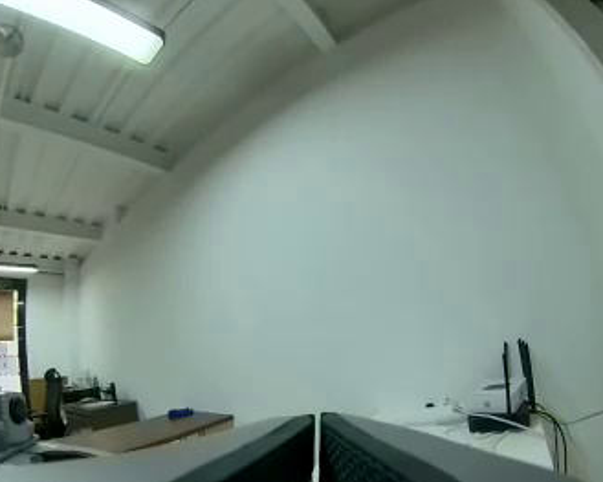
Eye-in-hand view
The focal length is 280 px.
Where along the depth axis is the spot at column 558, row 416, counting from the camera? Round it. About 0.5 meters.
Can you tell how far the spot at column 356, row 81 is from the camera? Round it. About 1.3 meters.
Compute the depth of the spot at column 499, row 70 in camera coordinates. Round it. About 0.9 meters.
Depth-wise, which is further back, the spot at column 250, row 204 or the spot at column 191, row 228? The spot at column 191, row 228.
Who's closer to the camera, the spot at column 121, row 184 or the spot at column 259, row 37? The spot at column 259, row 37.
